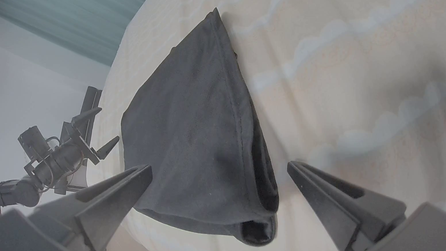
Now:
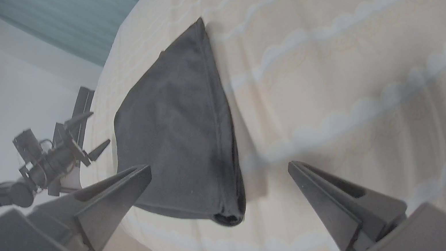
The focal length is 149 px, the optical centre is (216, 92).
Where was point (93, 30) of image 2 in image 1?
[100, 30]
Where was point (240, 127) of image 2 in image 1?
[272, 132]
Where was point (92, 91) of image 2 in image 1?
[99, 90]
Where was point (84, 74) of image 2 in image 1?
[92, 74]
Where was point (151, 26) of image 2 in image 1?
[160, 23]
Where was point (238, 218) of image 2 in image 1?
[268, 236]
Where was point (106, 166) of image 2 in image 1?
[113, 167]
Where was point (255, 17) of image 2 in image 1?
[281, 8]
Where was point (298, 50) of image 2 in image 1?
[335, 43]
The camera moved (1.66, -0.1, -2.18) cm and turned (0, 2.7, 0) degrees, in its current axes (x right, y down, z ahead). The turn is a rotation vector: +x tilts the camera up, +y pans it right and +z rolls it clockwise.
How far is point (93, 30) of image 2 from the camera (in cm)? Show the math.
Same point in image 1: (100, 30)
Lens distortion: too large to triangulate
Estimated depth ≈ 156.9 cm
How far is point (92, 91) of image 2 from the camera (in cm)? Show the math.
Same point in image 1: (99, 90)
Lens distortion: too large to triangulate
Estimated depth ≈ 196.9 cm
